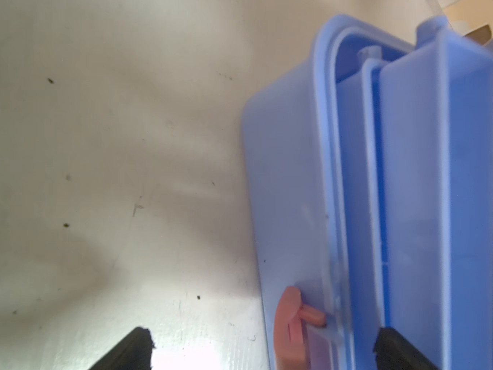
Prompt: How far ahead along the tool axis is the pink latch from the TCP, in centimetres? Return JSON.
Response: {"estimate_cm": 1.6}

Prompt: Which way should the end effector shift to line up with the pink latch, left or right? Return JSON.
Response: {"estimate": "right"}

